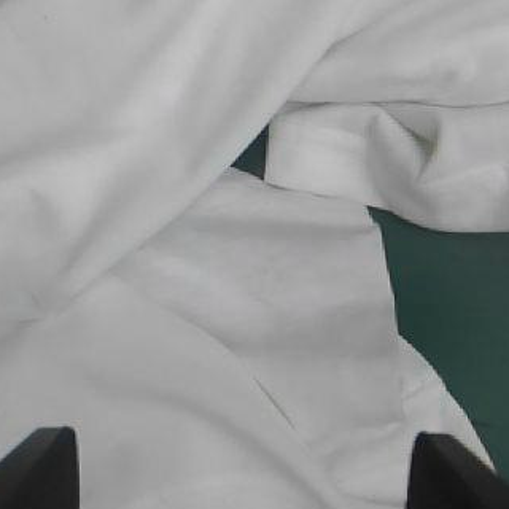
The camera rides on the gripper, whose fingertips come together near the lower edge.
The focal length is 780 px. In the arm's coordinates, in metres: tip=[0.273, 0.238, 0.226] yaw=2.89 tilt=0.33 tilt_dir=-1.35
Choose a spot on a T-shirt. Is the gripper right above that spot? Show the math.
T-shirt: at (46, 221)
Spot straight below the gripper: (300, 354)
Gap right in the image ≈ -0.082 m
Gap up in the image ≈ 0.041 m
Image right, in the arm's axes = (cos(yaw), sin(yaw)) = (cos(2.89), sin(2.89)) = (-0.969, 0.249)
Image up, in the arm's axes = (-sin(yaw), cos(yaw)) = (-0.249, -0.969)
Move = gap right × image right + gap up × image up = -0.082 × (-0.969, 0.249) + 0.041 × (-0.249, -0.969) = (0.069, -0.060) m
New position = tip + move = (0.273, 0.238) + (0.069, -0.060) = (0.342, 0.178) m
Length of the move = √(0.069² + (-0.060)²) = 0.091 m
Lined up (within 0.02 m)? 0.091 ≥ 0.02, so no
